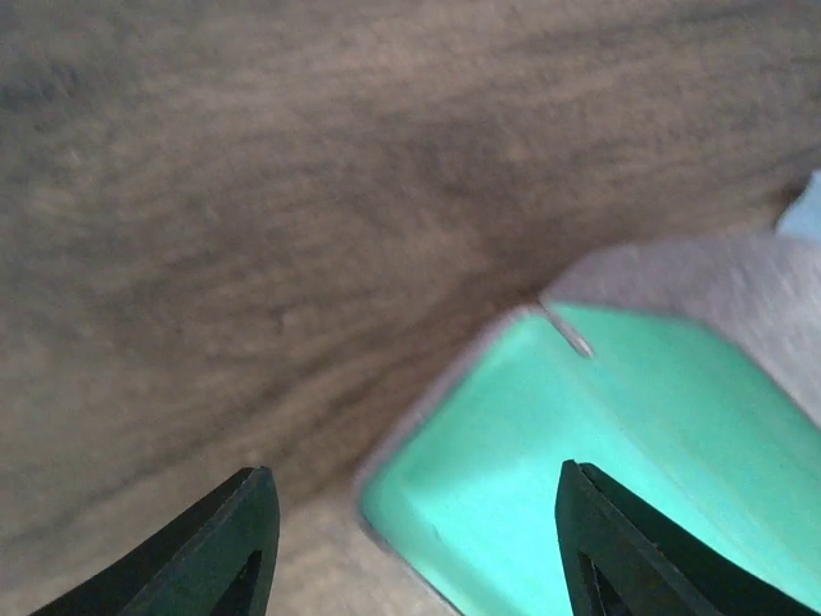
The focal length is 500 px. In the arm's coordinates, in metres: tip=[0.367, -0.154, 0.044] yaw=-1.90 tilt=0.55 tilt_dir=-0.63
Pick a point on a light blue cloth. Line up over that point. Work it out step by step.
Light blue cloth: pixel (799, 221)
Going straight down, the gripper lands at: (394, 458)
Error right in the picture ≈ 0.127 m
Error up in the picture ≈ 0.067 m
Picture right, in the arm's axes = (cos(yaw), sin(yaw)) = (cos(-1.90), sin(-1.90)) = (-0.323, -0.946)
Picture up, in the arm's axes = (-sin(yaw), cos(yaw)) = (0.946, -0.323)
Move = error right × picture right + error up × picture up = 0.127 × (-0.323, -0.946) + 0.067 × (0.946, -0.323) = (0.022, -0.142) m
New position = tip + move = (0.367, -0.154) + (0.022, -0.142) = (0.389, -0.296) m
Distance to move = √(0.022² + (-0.142)²) = 0.144 m
Lined up before moving (within 0.02 m)? 0.144 ≥ 0.02, so no
